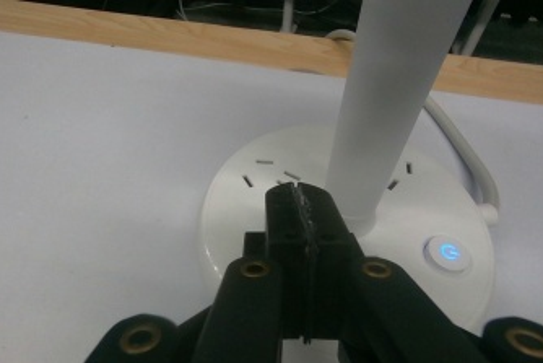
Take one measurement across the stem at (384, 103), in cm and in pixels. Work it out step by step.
Actual span ~ 2.1 cm
Edge pixels: (345, 86), (416, 118)
Span in the image = sqrt((416 - 345)**2 + (118 - 86)**2) = 78 px
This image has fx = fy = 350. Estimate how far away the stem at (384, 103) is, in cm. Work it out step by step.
Depth = focal length * actual span / span in the image = 350 * 2.1 / 78 = 9.4 cm
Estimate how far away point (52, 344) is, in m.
0.137
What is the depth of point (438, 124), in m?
0.229
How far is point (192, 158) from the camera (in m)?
0.204
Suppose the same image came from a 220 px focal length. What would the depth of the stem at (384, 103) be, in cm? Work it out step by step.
Depth = focal length * actual span / span in the image = 220 * 2.1 / 78 = 5.9 cm
